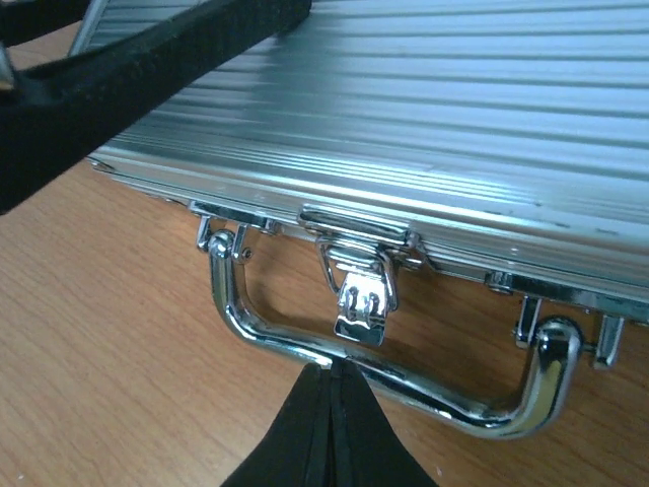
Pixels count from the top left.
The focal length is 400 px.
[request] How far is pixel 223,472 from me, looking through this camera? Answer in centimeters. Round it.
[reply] The depth is 13 cm.
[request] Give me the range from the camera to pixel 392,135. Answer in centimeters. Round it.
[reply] That's 8 cm.
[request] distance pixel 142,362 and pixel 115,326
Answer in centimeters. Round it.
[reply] Straight line: 2 cm.
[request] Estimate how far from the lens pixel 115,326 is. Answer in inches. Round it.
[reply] I'd say 7 in.
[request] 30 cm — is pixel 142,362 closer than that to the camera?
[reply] yes
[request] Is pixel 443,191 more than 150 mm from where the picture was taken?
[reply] no
